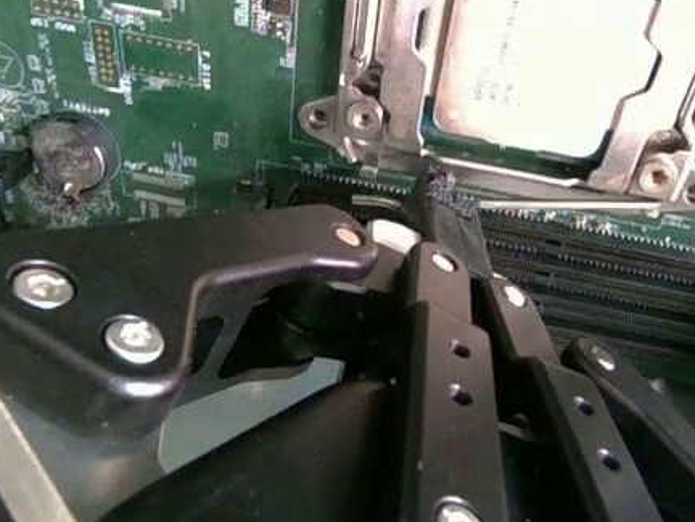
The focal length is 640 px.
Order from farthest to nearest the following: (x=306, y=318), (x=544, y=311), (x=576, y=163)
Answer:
(x=544, y=311)
(x=576, y=163)
(x=306, y=318)

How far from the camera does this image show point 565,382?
0.097 meters

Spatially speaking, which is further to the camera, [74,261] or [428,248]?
[428,248]

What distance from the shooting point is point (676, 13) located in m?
0.121

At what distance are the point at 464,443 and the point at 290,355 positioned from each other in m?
0.045

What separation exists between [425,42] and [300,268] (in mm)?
63

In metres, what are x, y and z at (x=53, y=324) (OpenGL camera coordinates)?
(-0.032, -0.007, -0.071)

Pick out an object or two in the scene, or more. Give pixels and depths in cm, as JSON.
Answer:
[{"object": "thin silver lever", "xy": [571, 207], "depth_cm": 14.3}, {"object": "green board", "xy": [200, 36], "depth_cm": 15.3}]

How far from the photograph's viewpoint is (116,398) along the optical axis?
6.8 centimetres

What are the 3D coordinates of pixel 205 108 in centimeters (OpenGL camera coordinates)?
(-3.6, 3.9, -16.5)

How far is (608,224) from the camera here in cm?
15.8

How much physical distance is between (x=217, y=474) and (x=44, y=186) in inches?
5.98

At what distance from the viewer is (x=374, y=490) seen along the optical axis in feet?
0.239

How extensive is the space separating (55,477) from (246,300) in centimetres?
3.7

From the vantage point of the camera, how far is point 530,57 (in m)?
0.131

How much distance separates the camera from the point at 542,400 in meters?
0.093

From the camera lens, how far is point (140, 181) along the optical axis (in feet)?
0.599

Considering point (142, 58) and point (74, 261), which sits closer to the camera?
point (74, 261)
